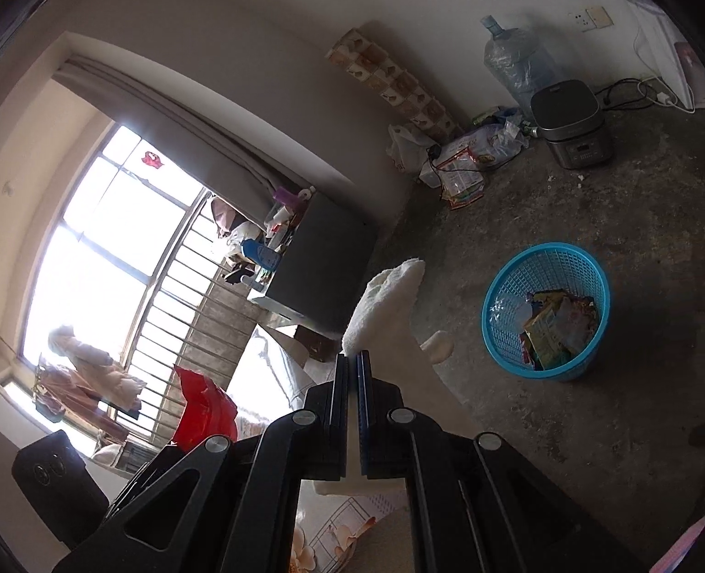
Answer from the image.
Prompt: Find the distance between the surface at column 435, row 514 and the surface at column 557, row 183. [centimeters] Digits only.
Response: 98.4

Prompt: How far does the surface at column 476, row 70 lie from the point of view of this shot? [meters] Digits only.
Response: 0.910

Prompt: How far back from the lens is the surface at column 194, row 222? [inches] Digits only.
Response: 85.5

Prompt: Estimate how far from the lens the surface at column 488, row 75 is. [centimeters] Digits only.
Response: 90.1

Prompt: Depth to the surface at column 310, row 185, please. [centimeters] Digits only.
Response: 146.1

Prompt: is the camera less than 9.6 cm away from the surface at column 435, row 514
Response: yes

